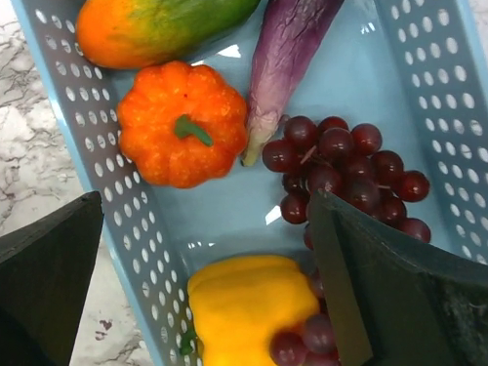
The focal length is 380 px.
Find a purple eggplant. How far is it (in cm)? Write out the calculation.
Position in the image: (303, 3)
Opposite edges: (264, 19), (318, 46)
Apparent size = √((318 − 264)² + (46 − 19)²) = 60 px
True size ≈ 3.6 cm
Distance from the camera = focal length × true size / apparent size = 380 × 3.6 / 60 = 22.8 cm
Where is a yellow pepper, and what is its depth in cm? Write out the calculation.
Position in the image: (249, 310)
Opposite edges: (195, 325), (312, 314)
Apparent size = √((312 − 195)² + (325 − 314)²) = 118 px
True size ≈ 6.9 cm
Distance from the camera = focal length × true size / apparent size = 380 × 6.9 / 118 = 22.2 cm
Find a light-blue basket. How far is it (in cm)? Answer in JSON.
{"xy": [468, 61], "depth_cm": 18.5}
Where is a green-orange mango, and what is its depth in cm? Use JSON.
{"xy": [167, 5], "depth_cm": 20.7}
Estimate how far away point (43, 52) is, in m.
0.20
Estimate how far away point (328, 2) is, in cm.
22.3
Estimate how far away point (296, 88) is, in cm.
26.6
